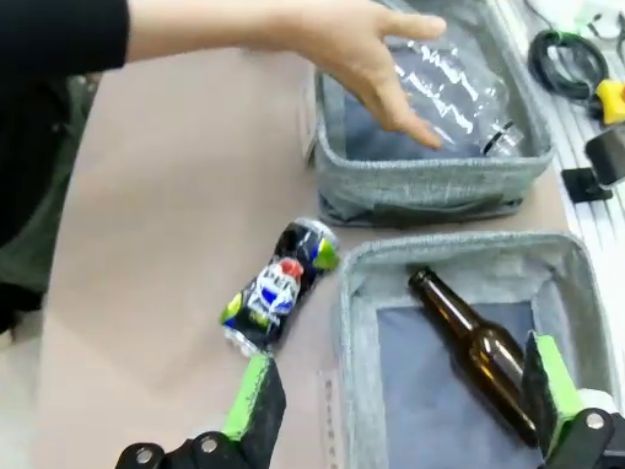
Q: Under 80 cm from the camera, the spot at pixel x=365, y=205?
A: Yes.
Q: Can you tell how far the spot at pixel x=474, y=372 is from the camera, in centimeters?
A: 35.1 cm.
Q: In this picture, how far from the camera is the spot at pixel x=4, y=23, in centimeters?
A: 24.1 cm.
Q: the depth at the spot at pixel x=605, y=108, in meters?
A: 0.601 m.
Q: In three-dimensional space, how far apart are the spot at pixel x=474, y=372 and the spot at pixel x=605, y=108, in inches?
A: 21.1 in.
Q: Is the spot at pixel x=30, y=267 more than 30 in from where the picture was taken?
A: No.
